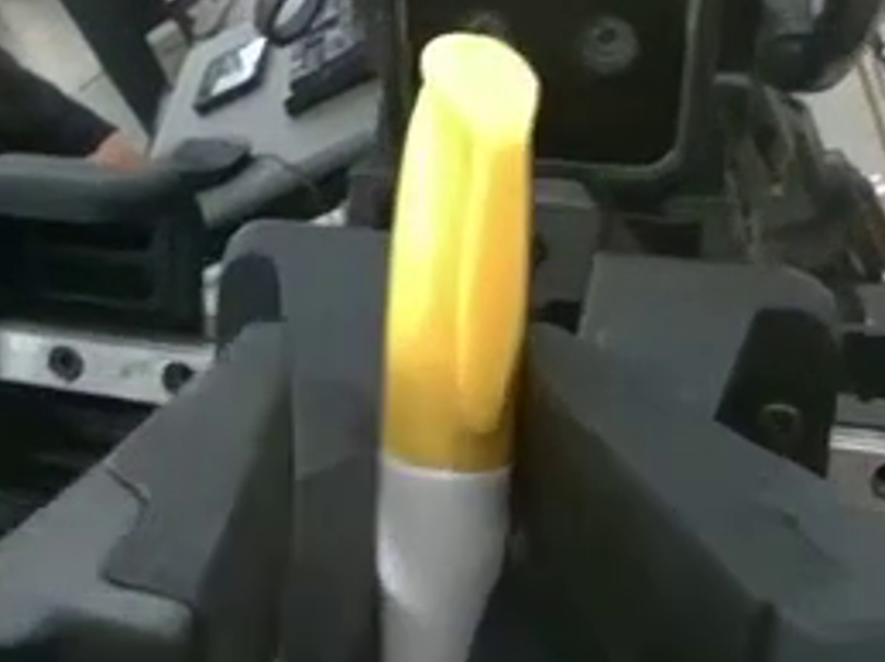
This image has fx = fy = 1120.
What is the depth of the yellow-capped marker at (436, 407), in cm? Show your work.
Real size ~ 1.1 cm
Edges: (385, 405), (511, 412)
Size in the image = sqrt((511 - 385)**2 + (412 - 405)**2) = 126 px
Depth = focal length * real size / size in the image = 1120 * 1.1 / 126 = 9.8 cm
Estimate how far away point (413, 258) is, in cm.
9.5
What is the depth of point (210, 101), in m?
1.159
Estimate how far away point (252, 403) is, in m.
0.087
